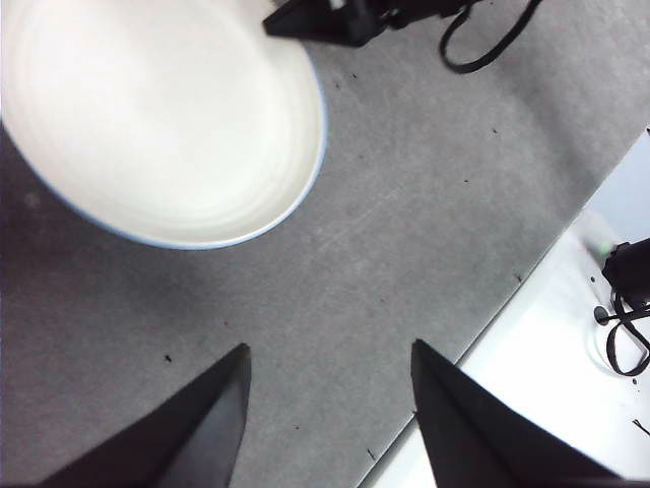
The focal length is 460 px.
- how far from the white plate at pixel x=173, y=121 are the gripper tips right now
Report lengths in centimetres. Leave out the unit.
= 21.9
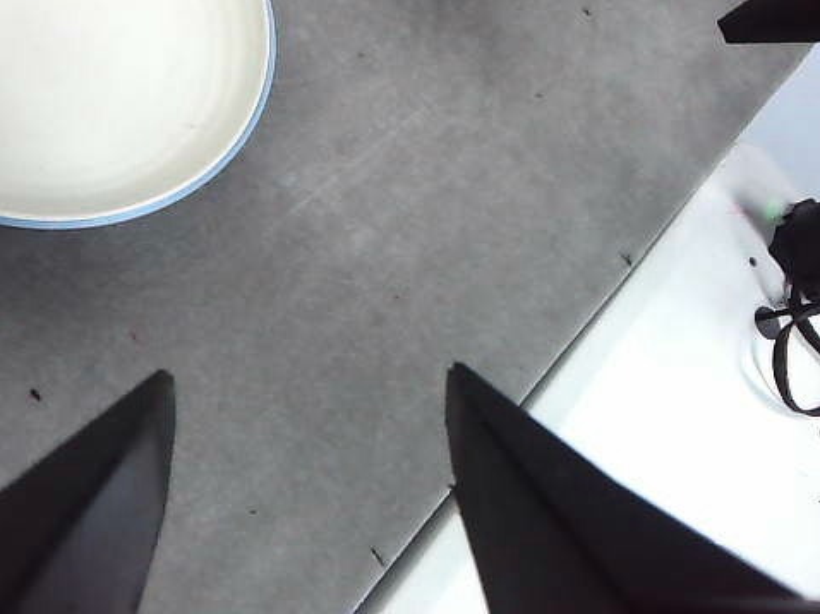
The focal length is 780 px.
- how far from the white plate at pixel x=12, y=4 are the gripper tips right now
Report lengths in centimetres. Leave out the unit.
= 27.2
